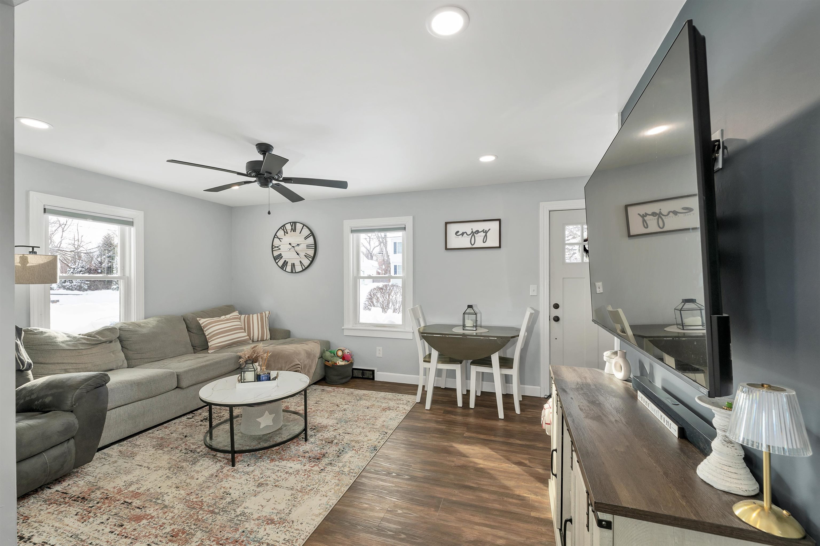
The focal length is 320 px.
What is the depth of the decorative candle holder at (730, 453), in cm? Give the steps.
Edges: (703, 395), (732, 493)
True size ≈ 29.5 cm
Apparent size = sqrt((732 - 703)^2 + (493 - 395)^2) = 102 px
Depth = focal length * true size / apparent size = 320 * 29.5 / 102 = 92.5 cm
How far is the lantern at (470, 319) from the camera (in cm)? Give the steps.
Edges: (471, 304), (470, 330)
True size ≈ 28.8 cm
Apparent size = sqrt((471 - 470)^2 + (330 - 304)^2) = 26 px
Depth = focal length * true size / apparent size = 320 * 28.8 / 26 = 354.5 cm
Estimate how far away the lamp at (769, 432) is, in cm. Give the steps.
Edges: (777, 385), (763, 531)
True size ≈ 35.7 cm
Apparent size = sqrt((777 - 763)^2 + (531 - 385)^2) = 147 px
Depth = focal length * true size / apparent size = 320 * 35.7 / 147 = 77.7 cm
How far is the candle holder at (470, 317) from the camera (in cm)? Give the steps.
Edges: (470, 304), (470, 330)
True size ≈ 28.8 cm
Apparent size = 330 - 304 = 26 px
Depth = focal length * true size / apparent size = 320 * 28.8 / 26 = 354.5 cm
